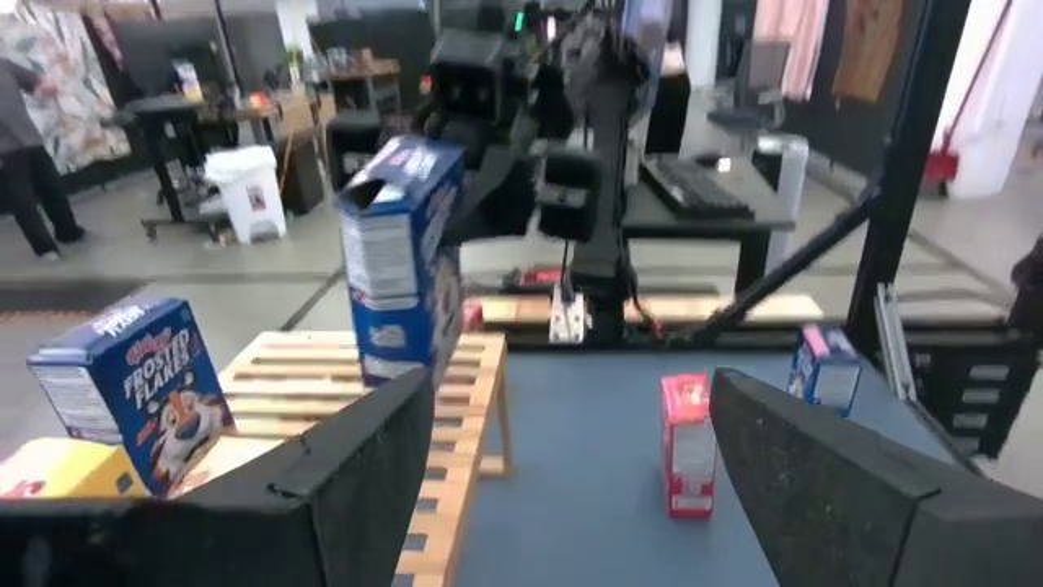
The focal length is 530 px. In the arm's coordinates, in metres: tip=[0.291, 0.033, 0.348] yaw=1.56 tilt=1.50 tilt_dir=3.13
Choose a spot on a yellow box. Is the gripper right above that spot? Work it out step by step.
Yellow box: pixel (59, 467)
Going straight down, the gripper lands: below the picture
Error right in the picture ≈ -0.186 m
Error up in the picture ≈ 0.057 m
Picture right, in the arm's axes = (cos(yaw), sin(yaw)) = (cos(1.56), sin(1.56)) = (0.011, 1.000)
Picture up, in the arm's axes = (-sin(yaw), cos(yaw)) = (-1.000, 0.011)
Move = error right * picture right + error up * picture up = -0.186 * (0.011, 1.000) + 0.057 * (-1.000, 0.011) = (-0.059, -0.185) m
Goal = tip + move = (0.291, 0.033) + (-0.059, -0.185) = (0.232, -0.152) m
Distance to move = sqrt((-0.059)^2 + (-0.185)^2) = 0.194 m
Lined up (within 0.02 m)? 0.194 >= 0.02, so no
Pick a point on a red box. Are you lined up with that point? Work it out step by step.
Red box: pixel (690, 441)
Going straight down, the gripper lands: below the picture
Error right in the picture ≈ 0.119 m
Error up in the picture ≈ 0.277 m
Picture right, in the arm's axes = (cos(yaw), sin(yaw)) = (cos(1.56), sin(1.56)) = (0.011, 1.000)
Picture up, in the arm's axes = (-sin(yaw), cos(yaw)) = (-1.000, 0.011)
Move = error right * picture right + error up * picture up = 0.119 * (0.011, 1.000) + 0.277 * (-1.000, 0.011) = (-0.276, 0.122) m
Goal = tip + move = (0.291, 0.033) + (-0.276, 0.122) = (0.015, 0.155) m
Distance to move = sqrt((-0.276)^2 + 0.122^2) = 0.302 m
Lined up (within 0.02 m)? 0.302 >= 0.02, so no
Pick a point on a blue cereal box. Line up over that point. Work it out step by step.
Blue cereal box: pixel (124, 374)
Going straight down, the gripper lands: below the picture
Error right in the picture ≈ -0.238 m
Error up in the picture ≈ 0.153 m
Picture right, in the arm's axes = (cos(yaw), sin(yaw)) = (cos(1.56), sin(1.56)) = (0.011, 1.000)
Picture up, in the arm's axes = (-sin(yaw), cos(yaw)) = (-1.000, 0.011)
Move = error right * picture right + error up * picture up = -0.238 * (0.011, 1.000) + 0.153 * (-1.000, 0.011) = (-0.156, -0.236) m
Goal = tip + move = (0.291, 0.033) + (-0.156, -0.236) = (0.135, -0.203) m
Distance to move = sqrt((-0.156)^2 + (-0.236)^2) = 0.283 m
Already lined up (within 0.02 m)? 0.283 >= 0.02, so no
